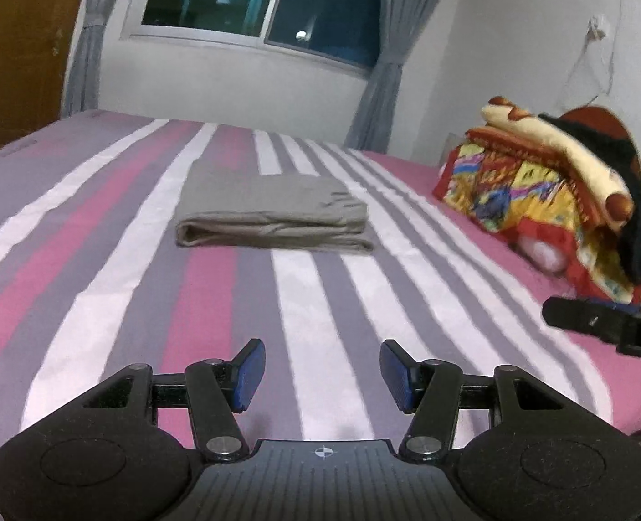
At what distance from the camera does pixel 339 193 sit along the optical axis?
1.890ft

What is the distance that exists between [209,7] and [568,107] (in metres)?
2.049

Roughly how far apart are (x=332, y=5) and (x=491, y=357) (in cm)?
226.3

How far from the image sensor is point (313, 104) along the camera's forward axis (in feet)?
6.663

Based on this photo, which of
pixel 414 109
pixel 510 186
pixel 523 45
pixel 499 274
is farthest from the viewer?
pixel 414 109

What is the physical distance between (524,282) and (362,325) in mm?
462

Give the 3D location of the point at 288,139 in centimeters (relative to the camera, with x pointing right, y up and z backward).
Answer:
(-12.3, 46.9, -125.6)

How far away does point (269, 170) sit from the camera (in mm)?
803

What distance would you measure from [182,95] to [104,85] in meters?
0.530

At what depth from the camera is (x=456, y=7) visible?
1815 mm

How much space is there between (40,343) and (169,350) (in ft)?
0.393

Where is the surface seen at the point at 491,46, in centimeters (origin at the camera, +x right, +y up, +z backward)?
(102.7, 130.4, -156.4)

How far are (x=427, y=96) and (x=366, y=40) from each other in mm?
594

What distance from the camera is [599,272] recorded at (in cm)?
63.5

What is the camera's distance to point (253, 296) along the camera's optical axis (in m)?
0.354

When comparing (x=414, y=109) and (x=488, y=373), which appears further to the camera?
(x=414, y=109)

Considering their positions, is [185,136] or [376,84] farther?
[376,84]

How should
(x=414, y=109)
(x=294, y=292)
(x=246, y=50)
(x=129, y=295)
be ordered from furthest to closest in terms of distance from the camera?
(x=414, y=109) → (x=246, y=50) → (x=294, y=292) → (x=129, y=295)

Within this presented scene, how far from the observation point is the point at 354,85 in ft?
6.669

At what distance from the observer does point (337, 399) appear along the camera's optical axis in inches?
10.15

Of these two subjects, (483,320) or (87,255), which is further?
(483,320)

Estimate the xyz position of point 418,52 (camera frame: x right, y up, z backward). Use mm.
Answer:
(675, 1449, -1971)

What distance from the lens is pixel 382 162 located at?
1335 millimetres
